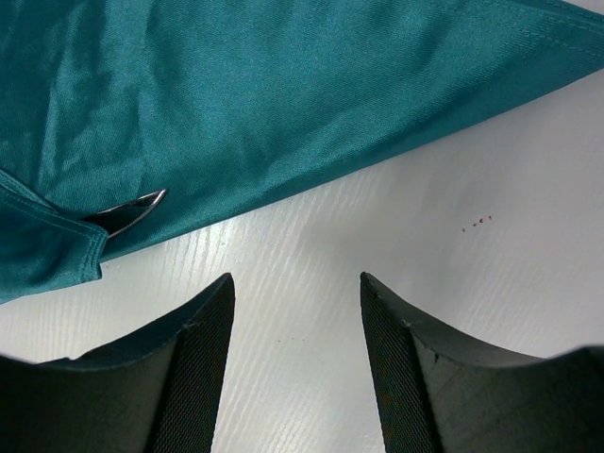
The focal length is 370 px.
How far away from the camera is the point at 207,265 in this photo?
0.204 metres

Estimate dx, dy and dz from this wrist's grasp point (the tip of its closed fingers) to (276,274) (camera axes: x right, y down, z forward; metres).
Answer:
(-0.010, 0.004, 0.047)

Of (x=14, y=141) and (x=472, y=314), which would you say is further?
(x=14, y=141)

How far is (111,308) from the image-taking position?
0.741ft

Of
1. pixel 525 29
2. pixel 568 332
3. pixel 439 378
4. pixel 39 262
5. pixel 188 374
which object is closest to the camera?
pixel 439 378

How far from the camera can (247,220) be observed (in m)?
0.192

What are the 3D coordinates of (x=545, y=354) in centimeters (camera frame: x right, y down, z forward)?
(11.9, 6.2, 17.8)

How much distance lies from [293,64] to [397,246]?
0.097m

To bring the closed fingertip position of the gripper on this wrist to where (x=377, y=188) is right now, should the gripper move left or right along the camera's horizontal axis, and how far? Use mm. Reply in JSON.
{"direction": "right", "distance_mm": 38}

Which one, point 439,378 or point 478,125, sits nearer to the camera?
point 439,378

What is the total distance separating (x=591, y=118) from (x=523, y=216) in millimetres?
46

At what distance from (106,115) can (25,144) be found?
0.058m

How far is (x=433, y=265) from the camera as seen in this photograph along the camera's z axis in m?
0.178

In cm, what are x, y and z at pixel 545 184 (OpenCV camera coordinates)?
(10.6, -1.9, 15.8)

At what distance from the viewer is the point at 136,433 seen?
6.4 cm

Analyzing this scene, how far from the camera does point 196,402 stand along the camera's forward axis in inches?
3.67

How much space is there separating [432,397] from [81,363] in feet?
0.207

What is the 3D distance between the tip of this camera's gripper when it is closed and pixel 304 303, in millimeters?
53

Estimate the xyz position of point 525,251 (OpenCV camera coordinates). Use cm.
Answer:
(10.3, 1.1, 16.7)

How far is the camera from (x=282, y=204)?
186 millimetres

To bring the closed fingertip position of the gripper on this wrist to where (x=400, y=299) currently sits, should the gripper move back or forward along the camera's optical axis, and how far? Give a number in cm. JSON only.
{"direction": "back", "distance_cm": 3.4}

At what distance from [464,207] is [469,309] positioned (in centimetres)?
5.1

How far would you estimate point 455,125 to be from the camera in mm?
159

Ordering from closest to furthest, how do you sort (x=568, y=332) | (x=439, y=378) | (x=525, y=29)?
(x=439, y=378) → (x=525, y=29) → (x=568, y=332)

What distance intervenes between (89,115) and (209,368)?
15.9cm

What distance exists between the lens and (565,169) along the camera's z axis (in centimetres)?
15.5
